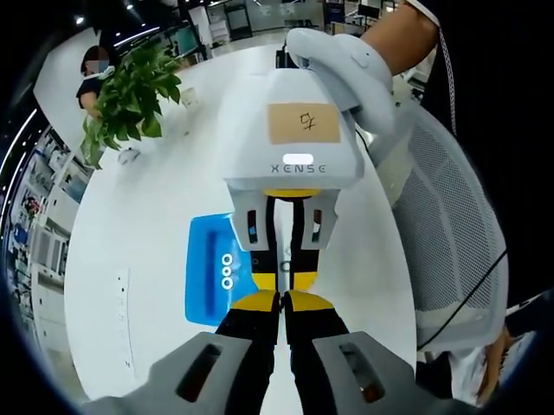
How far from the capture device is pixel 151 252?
12.42 inches

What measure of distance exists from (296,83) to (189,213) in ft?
1.169

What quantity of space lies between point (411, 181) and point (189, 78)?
129.1 cm

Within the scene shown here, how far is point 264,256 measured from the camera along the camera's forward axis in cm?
14.7

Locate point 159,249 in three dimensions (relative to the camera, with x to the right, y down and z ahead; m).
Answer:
(-0.254, 0.087, 0.317)

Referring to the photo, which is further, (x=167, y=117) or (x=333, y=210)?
(x=167, y=117)

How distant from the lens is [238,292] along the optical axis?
0.262 meters

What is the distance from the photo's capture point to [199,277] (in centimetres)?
25.9

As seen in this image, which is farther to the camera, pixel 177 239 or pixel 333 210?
pixel 177 239

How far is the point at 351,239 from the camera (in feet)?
0.932

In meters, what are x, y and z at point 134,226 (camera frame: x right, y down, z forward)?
(-0.371, 0.046, 0.355)

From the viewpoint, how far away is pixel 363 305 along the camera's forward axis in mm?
230

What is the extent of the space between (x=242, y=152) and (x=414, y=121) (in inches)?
13.93

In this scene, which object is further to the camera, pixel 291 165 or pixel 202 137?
pixel 202 137

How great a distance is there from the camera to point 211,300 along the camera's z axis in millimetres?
258

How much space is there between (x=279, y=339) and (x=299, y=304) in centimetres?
19.8

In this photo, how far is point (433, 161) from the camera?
0.776 ft

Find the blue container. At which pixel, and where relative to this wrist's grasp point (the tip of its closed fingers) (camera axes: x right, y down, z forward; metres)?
(203, 295), offset (-0.129, 0.085, 0.140)
